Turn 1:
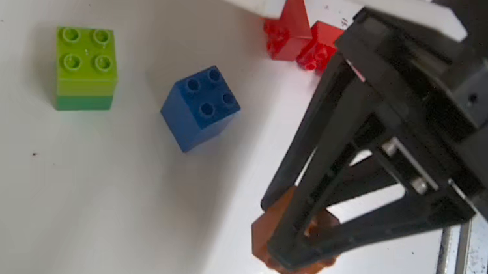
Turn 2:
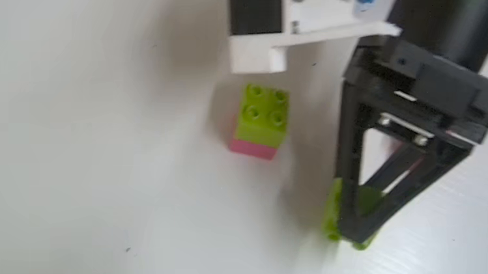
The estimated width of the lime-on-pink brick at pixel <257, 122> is 3 centimeters.
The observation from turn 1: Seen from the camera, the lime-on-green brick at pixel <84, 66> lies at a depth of 24 centimeters.
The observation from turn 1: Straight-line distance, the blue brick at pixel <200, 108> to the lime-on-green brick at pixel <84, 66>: 7 centimeters.
